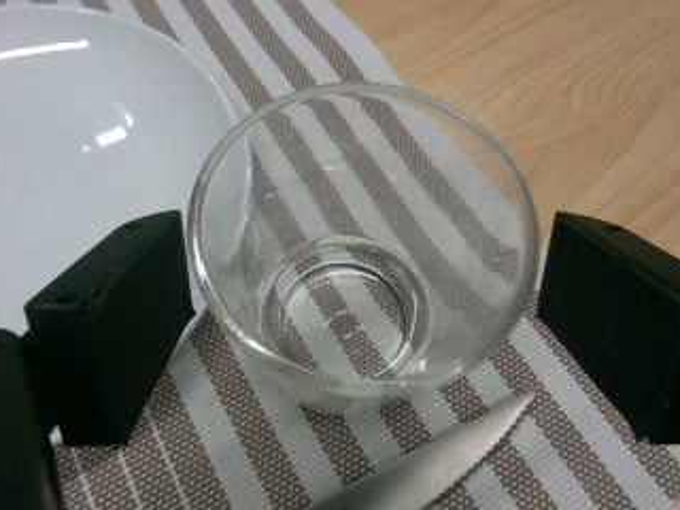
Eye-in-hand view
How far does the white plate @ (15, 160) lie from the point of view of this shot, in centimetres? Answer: 19.6 centimetres
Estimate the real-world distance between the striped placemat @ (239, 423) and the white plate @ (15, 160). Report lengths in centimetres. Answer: 14.9 centimetres
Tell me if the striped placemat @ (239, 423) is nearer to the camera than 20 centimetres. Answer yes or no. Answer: yes
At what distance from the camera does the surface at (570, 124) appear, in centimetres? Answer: 22.2 centimetres
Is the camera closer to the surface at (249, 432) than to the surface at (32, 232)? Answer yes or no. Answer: yes
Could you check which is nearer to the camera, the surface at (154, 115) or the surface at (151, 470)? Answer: the surface at (151, 470)
